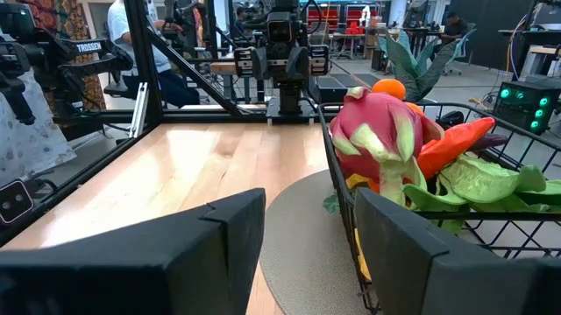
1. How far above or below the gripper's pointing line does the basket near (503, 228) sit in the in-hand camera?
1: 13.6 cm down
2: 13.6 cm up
1: 13.6 cm down
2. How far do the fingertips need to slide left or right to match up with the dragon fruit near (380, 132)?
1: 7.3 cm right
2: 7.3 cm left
1: 7.3 cm right
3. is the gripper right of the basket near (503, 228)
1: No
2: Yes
1: No
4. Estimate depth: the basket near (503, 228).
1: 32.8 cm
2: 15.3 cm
1: 32.8 cm
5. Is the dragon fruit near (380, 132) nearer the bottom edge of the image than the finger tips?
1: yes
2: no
2: no
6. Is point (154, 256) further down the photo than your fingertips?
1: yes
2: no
1: yes
